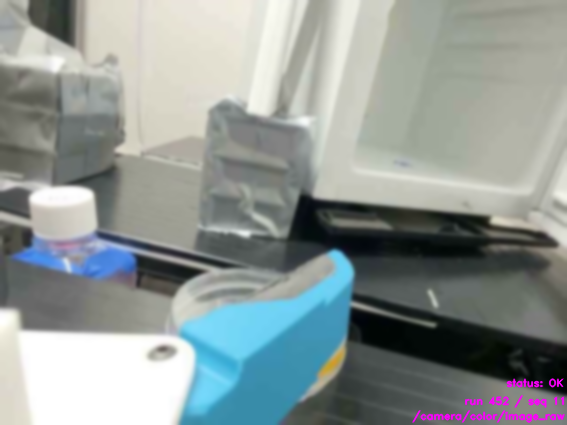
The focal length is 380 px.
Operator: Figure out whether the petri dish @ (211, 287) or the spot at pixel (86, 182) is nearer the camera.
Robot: The petri dish @ (211, 287), by the look of it.
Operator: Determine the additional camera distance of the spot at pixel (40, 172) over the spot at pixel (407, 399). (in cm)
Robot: That's about 19.4 cm.
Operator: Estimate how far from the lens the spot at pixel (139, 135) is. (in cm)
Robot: I'd say 120.0 cm.
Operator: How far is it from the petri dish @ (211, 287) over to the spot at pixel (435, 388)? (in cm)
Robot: approx 13.2 cm
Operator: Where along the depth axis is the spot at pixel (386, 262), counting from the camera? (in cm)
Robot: Somewhere near 36.9 cm.
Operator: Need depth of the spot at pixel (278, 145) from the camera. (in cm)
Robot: 34.5 cm, roughly.
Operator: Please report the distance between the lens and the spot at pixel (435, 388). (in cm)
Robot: Maybe 20.5 cm.
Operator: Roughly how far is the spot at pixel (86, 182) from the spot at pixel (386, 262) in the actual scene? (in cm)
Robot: That's roughly 33.1 cm.
